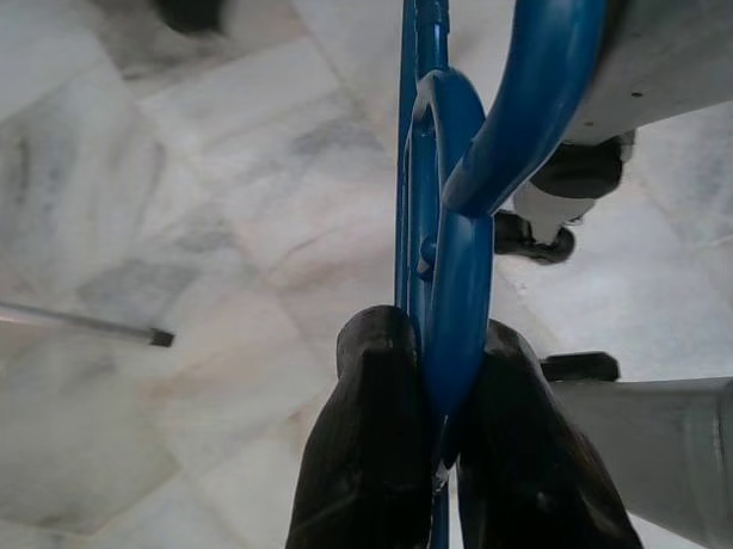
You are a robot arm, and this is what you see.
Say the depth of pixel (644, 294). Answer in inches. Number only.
31.3
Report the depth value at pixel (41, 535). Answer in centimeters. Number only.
79.9
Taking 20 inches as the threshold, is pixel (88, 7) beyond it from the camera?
Yes
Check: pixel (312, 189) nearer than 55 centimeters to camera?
No
